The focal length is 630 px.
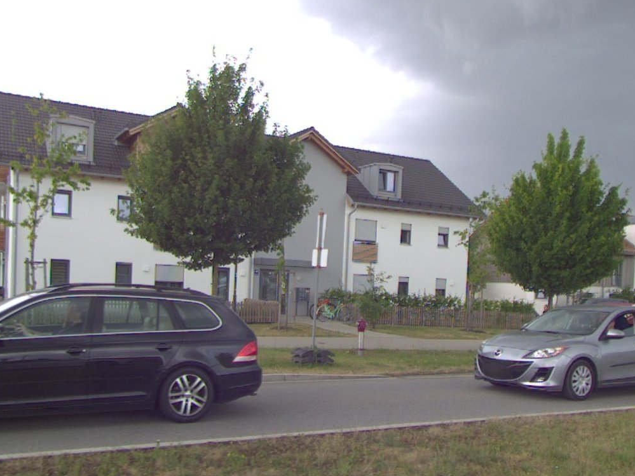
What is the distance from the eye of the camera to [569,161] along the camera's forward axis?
2062 centimetres

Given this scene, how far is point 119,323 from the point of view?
26.0ft

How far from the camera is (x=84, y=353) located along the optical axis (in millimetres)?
6129

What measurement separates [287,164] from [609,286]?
47.1 m

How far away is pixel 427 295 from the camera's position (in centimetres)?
3167

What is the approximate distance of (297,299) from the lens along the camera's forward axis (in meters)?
32.4

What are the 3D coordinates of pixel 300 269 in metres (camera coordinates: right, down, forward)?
(-0.88, 1.57, 32.52)

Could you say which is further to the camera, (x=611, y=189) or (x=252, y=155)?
(x=611, y=189)

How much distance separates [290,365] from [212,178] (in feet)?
15.1

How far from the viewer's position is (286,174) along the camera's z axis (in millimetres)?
15046

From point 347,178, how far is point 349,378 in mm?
25660

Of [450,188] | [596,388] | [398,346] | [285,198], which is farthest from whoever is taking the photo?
[450,188]

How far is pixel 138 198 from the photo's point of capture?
1521cm

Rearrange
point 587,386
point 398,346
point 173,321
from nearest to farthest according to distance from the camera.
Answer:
point 173,321
point 587,386
point 398,346

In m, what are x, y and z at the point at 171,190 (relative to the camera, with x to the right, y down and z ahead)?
(-3.20, -0.98, 13.67)

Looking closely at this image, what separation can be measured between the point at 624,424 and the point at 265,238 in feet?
33.9

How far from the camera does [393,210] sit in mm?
35489

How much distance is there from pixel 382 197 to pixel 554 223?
15.7 m

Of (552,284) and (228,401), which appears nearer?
(228,401)

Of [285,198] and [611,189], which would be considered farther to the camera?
[611,189]

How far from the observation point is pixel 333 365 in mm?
11415

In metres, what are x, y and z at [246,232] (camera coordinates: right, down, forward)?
(-1.64, -0.12, 14.34)

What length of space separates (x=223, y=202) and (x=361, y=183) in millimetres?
21830
